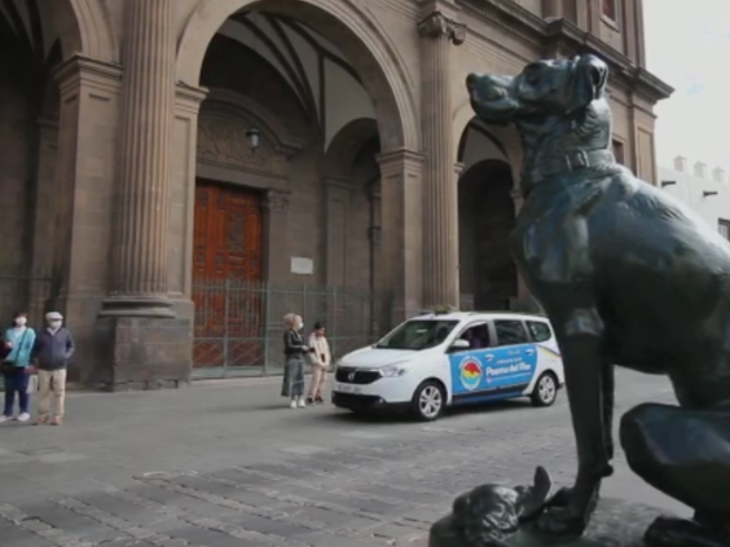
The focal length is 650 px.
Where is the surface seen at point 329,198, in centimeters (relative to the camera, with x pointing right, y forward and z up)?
(-117, 2174, 250)

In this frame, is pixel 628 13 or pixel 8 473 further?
pixel 628 13

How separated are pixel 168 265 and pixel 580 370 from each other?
1160cm

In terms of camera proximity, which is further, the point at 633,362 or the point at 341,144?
the point at 341,144

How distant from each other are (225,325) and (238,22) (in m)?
9.61

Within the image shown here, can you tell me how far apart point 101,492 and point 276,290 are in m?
10.5

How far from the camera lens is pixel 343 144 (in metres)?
21.9

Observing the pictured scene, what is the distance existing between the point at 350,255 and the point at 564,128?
19908 millimetres

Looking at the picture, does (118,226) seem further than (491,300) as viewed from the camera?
No

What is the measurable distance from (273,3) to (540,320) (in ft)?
32.6

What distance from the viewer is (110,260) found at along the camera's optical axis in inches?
487

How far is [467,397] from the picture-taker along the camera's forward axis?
1005 cm

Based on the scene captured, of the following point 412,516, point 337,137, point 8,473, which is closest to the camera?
point 412,516

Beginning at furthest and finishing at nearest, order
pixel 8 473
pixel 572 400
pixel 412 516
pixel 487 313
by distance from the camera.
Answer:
pixel 487 313 → pixel 8 473 → pixel 412 516 → pixel 572 400

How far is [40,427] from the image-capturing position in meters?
8.69

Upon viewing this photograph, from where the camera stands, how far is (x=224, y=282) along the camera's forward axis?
649 inches

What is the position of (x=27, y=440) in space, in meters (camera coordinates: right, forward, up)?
(-3.90, 7.80, -1.94)

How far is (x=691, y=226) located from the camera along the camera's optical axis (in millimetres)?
2231

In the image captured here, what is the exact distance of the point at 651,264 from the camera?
2.18m

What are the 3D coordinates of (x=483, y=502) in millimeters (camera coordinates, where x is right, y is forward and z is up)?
(433, 2351, -836)

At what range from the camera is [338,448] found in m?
7.26

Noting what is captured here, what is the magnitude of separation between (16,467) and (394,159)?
42.9ft

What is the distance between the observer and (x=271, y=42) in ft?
64.7
